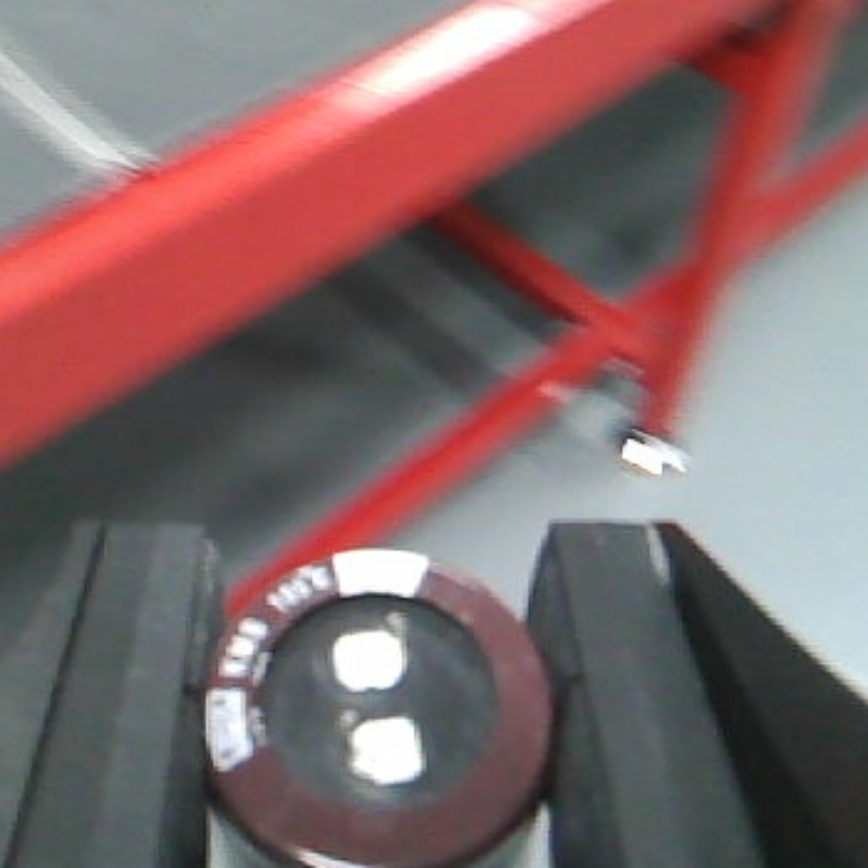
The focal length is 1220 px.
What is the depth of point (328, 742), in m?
0.095
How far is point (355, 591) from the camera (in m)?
0.104
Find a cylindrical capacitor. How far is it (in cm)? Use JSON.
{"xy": [378, 703], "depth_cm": 9.8}
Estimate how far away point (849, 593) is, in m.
1.519
